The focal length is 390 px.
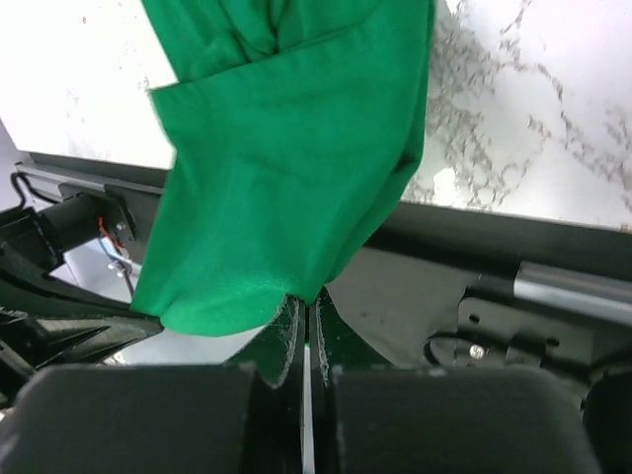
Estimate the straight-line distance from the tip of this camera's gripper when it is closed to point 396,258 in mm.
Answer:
116

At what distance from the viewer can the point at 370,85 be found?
0.19m

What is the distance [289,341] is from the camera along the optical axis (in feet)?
0.29

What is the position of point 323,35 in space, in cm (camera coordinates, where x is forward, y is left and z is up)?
(20.4, -0.5, 10.8)

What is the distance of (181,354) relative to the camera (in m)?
0.59

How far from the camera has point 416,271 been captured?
246 mm

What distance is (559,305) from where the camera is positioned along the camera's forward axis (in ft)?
0.65

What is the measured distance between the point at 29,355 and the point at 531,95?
31.7 cm

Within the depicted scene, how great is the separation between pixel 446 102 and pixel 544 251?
0.09 metres

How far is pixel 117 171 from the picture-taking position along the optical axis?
462 millimetres

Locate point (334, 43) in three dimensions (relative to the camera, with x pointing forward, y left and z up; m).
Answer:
(0.199, -0.010, 0.101)

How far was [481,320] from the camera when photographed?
226 millimetres

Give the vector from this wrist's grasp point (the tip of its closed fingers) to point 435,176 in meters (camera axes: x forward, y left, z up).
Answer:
(0.059, -0.068, 0.054)

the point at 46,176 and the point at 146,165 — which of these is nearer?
the point at 146,165

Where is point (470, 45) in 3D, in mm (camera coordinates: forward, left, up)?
(168, -69, 84)

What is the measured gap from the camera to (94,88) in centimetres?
39.4

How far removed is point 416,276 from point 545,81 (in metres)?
0.13

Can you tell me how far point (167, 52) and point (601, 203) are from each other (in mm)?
285

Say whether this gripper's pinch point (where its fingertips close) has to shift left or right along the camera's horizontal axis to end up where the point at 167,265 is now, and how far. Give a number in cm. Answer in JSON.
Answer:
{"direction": "left", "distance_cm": 10.1}

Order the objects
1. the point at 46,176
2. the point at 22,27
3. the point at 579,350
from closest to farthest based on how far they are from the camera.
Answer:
the point at 579,350, the point at 22,27, the point at 46,176

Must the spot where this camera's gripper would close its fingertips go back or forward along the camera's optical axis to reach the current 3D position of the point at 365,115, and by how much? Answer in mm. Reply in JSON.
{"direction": "forward", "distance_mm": 47}

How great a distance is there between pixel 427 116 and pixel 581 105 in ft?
0.22

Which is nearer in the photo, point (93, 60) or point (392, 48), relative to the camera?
point (392, 48)

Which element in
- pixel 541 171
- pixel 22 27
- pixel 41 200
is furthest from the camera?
pixel 41 200

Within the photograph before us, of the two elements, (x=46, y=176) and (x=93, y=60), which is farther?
(x=46, y=176)

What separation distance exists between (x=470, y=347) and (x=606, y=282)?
0.09 m

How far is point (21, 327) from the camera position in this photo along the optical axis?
240 millimetres
